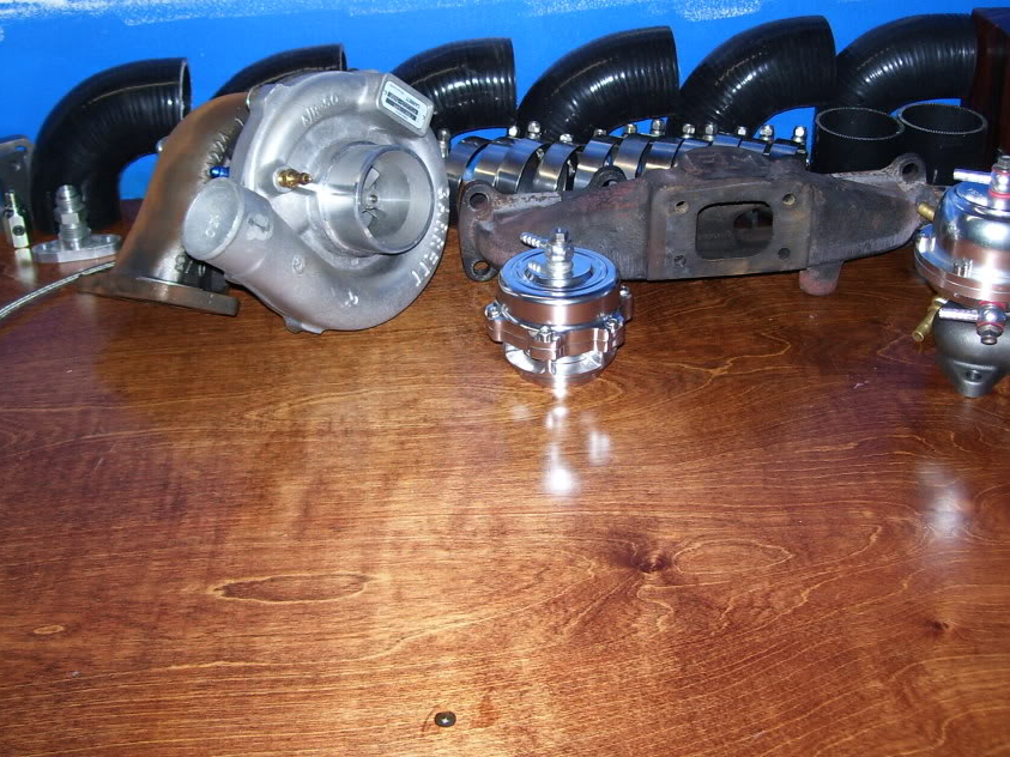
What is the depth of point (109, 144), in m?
1.01
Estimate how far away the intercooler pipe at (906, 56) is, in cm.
117.5
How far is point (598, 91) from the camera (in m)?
1.08
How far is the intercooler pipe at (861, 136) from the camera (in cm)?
109.8
